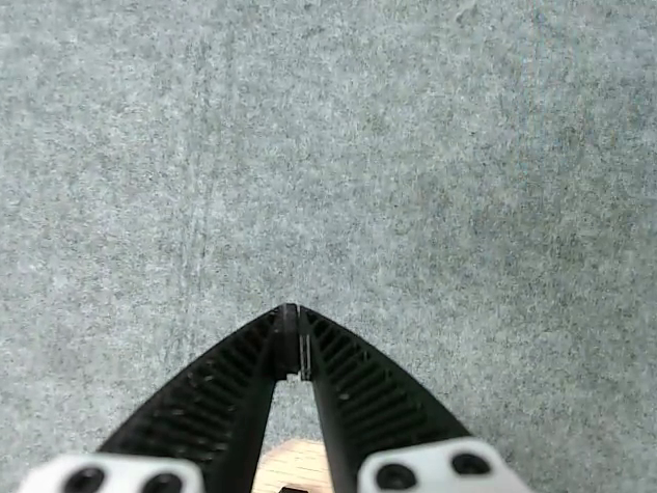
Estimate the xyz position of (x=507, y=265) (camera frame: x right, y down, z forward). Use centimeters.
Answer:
(9.3, 1.0, 24.8)

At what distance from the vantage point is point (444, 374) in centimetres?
24.8

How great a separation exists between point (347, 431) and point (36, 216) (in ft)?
0.781

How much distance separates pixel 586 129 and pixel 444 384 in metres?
0.152

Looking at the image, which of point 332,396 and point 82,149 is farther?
point 82,149

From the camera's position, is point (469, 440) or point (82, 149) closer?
point (469, 440)

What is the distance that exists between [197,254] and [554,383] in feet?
0.647

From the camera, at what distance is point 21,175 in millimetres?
254

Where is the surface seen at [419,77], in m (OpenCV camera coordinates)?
(0.048, -0.090, 0.251)

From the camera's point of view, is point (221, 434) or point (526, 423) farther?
point (526, 423)

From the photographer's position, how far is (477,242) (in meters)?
0.249

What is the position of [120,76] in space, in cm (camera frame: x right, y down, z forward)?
(-11.3, -9.3, 25.4)

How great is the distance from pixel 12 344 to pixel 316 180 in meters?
0.187

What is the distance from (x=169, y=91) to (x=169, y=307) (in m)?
0.117

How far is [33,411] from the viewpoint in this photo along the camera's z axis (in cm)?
25.2

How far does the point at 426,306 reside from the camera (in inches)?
9.79

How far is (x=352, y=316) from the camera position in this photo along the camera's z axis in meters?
0.249

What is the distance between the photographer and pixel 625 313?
247mm

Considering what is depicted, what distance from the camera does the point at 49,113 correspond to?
25.4 cm

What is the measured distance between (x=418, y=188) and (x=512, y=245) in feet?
0.185

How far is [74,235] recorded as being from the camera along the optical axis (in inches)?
9.96
